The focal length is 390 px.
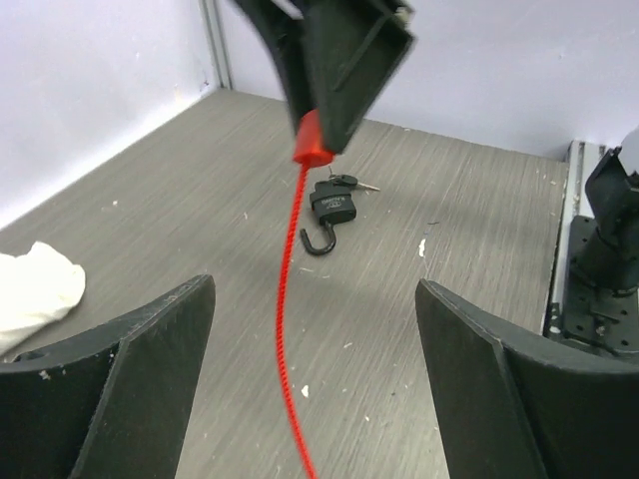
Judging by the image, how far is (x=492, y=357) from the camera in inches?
3.29

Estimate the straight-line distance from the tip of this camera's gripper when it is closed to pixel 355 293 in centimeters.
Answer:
31.2

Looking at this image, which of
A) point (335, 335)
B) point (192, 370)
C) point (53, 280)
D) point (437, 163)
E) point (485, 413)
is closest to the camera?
point (485, 413)

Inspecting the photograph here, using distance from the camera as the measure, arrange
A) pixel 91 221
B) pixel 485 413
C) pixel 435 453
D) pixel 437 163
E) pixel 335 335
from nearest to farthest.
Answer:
1. pixel 485 413
2. pixel 435 453
3. pixel 335 335
4. pixel 91 221
5. pixel 437 163

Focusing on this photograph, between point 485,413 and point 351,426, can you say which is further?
point 351,426

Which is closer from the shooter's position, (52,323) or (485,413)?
(485,413)

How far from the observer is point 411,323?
1.388 ft

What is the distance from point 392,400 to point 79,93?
658 millimetres

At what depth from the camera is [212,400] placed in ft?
1.221

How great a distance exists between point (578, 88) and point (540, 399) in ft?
2.332

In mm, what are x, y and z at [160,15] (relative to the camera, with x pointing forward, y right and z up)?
(721, -297, 421)

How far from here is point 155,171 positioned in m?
0.648

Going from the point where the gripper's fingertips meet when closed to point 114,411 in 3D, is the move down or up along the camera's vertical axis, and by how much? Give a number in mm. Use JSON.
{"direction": "down", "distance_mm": 17}

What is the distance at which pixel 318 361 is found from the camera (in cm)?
39.6

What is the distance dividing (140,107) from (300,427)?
0.658 metres

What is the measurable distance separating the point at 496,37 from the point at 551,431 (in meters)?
0.696

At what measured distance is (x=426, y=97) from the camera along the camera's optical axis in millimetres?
719

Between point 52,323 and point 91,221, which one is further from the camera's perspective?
point 91,221

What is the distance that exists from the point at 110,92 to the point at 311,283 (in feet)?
1.690

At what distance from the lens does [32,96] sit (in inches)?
22.48

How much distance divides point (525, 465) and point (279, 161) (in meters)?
0.617

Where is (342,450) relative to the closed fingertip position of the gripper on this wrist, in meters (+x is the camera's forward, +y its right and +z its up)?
(0.187, 0.022, -0.164)

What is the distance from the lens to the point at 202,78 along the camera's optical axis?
85.6 centimetres

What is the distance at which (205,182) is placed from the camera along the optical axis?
622mm

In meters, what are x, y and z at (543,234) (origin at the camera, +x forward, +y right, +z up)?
(0.511, 0.295, 0.010)

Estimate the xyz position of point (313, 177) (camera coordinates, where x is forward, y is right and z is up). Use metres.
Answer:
(0.619, -0.011, 0.101)

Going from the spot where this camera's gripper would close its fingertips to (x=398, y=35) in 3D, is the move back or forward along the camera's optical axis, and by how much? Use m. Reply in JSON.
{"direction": "forward", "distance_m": 0.077}
